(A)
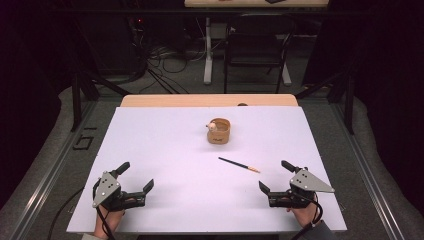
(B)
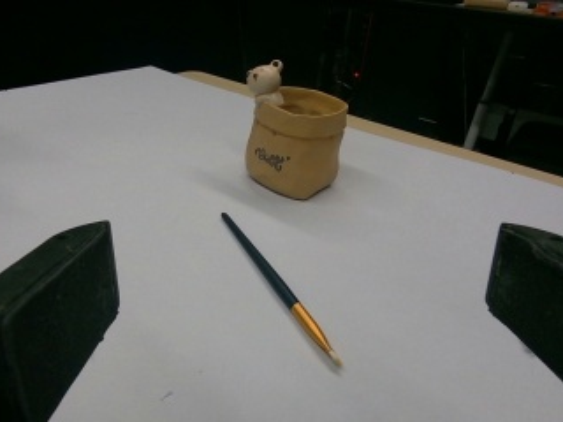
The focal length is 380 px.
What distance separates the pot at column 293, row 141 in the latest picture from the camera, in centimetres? approximately 30.5 cm
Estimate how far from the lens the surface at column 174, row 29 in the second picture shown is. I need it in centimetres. approximately 139.7 cm
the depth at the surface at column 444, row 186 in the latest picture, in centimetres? approximately 37.2 cm
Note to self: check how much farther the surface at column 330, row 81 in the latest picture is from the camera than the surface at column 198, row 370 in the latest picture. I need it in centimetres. approximately 176.7 cm
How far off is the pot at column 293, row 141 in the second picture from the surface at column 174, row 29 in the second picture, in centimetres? approximately 131.9 cm
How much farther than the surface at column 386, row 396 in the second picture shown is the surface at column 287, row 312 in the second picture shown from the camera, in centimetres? approximately 4.0 cm
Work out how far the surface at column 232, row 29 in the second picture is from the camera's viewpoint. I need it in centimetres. approximately 155.1 cm
